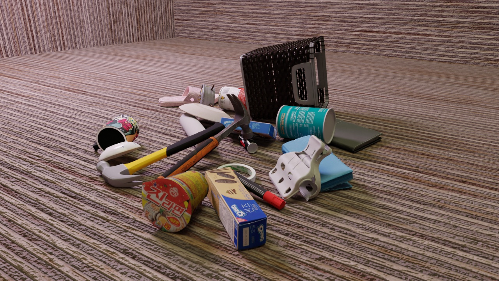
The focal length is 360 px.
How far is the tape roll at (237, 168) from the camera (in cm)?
83.1
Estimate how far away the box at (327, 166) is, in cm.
88.3
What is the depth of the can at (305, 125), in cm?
103.3
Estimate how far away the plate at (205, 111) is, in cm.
115.9
